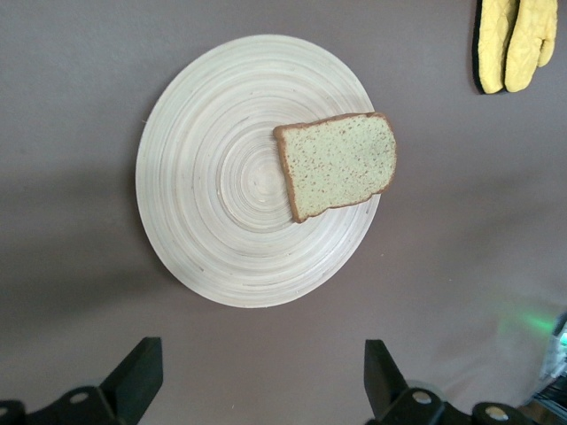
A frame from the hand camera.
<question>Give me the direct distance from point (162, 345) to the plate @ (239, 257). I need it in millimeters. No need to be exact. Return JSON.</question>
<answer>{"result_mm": 136}</answer>
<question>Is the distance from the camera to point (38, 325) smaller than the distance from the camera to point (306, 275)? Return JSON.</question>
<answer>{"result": true}</answer>
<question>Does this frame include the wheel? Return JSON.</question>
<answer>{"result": false}</answer>
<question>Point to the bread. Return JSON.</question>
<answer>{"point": [337, 166]}</answer>
